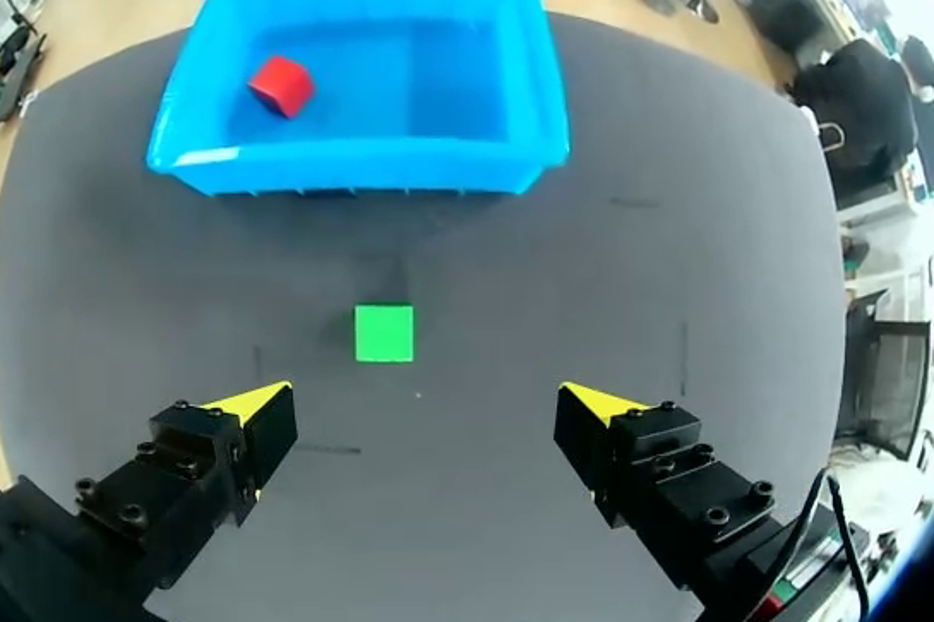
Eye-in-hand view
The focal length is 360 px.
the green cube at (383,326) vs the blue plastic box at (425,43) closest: green cube
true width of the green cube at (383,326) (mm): 31
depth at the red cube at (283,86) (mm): 199
